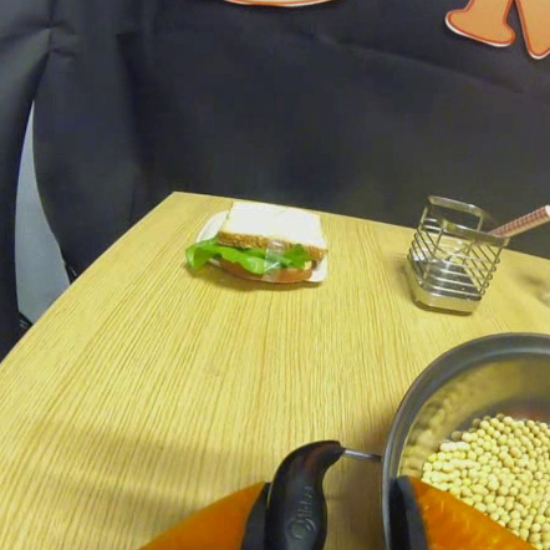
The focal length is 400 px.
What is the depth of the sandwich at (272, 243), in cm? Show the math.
Actual span ≈ 10.0 cm
Endpoints: (217, 233), (326, 253)
Apparent span = √((326 − 217)² + (253 − 233)²) = 111 px
Depth = focal length × actual span / apparent span = 400 × 10.0 / 111 = 36.0 cm
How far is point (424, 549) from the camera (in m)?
0.092
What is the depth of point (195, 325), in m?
0.285
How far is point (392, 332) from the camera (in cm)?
33.7
